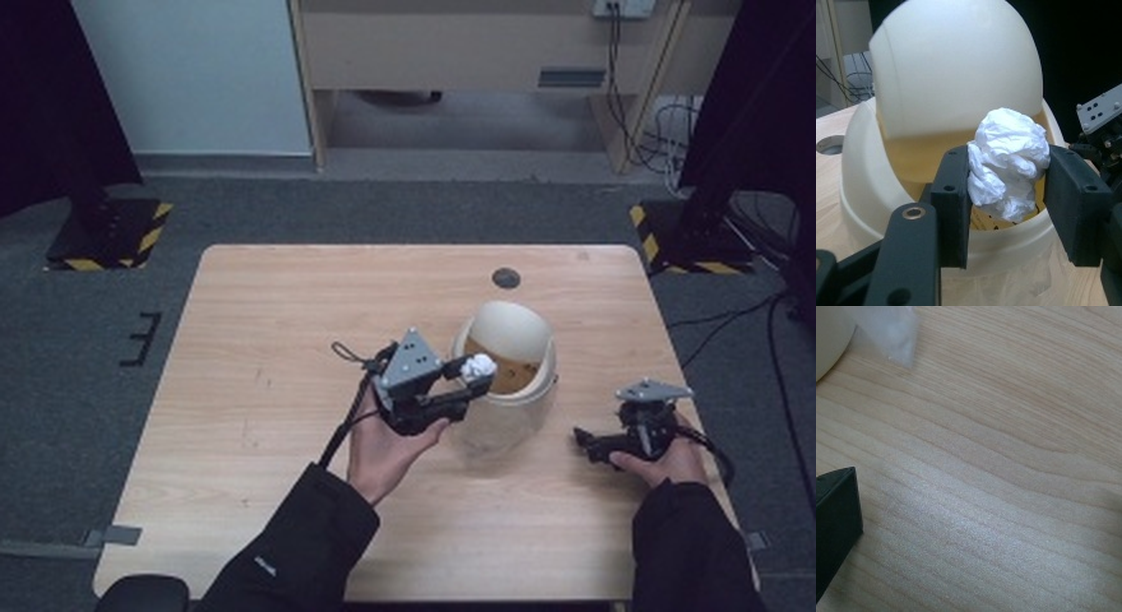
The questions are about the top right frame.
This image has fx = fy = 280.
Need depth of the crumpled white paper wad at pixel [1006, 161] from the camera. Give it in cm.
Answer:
9.2 centimetres
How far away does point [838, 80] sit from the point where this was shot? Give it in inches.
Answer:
62.7 inches
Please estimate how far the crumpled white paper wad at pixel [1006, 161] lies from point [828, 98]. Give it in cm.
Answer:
194.5 centimetres
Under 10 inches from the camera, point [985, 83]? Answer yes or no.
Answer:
yes
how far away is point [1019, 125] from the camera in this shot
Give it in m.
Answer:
0.097 metres
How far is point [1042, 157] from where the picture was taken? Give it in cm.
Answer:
9.4 centimetres
